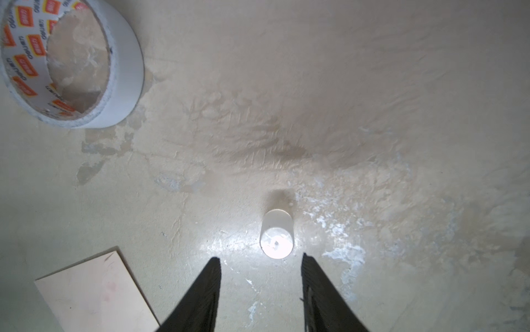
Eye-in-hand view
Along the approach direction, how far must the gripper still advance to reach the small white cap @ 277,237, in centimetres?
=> 3.4 centimetres
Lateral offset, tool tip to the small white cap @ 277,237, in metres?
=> right 0.012 metres
